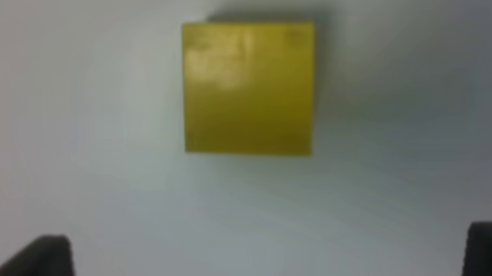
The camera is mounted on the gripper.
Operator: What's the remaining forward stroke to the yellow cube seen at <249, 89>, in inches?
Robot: 2.2 inches.
